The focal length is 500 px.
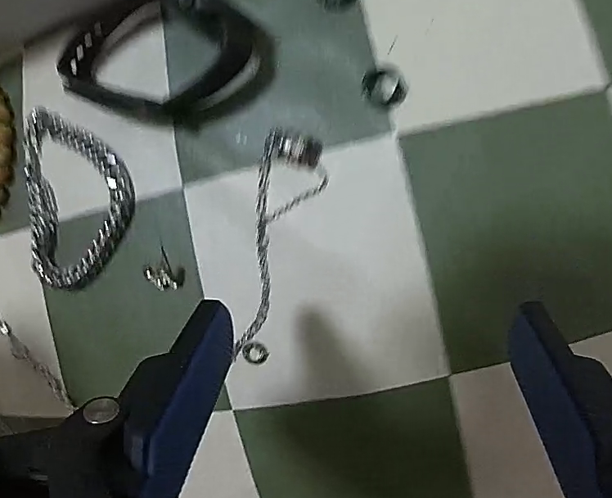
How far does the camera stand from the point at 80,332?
187 millimetres

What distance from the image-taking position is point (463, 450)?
156mm

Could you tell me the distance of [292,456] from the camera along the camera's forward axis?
0.17 metres

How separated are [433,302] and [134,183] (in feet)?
0.37

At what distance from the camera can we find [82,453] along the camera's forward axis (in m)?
0.07

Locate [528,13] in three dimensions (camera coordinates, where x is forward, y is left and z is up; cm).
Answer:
(14.5, -7.5, 7.9)

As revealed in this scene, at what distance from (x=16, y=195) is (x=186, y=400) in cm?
15.3

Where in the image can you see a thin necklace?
[276, 213]

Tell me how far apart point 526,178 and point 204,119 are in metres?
0.11

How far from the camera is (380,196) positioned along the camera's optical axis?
0.16 m

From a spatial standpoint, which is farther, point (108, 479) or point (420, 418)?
point (420, 418)

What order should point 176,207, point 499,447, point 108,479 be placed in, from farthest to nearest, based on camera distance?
point 176,207 → point 499,447 → point 108,479

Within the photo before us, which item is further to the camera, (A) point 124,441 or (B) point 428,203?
(B) point 428,203

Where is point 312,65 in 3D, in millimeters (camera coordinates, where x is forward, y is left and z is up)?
(163, -2, 61)

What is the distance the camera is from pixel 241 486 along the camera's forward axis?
6.86 inches

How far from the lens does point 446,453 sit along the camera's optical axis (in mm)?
157

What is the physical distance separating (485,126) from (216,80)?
0.292 feet

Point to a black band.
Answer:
(165,70)

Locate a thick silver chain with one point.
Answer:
(79, 201)

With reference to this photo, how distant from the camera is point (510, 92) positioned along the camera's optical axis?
148 mm
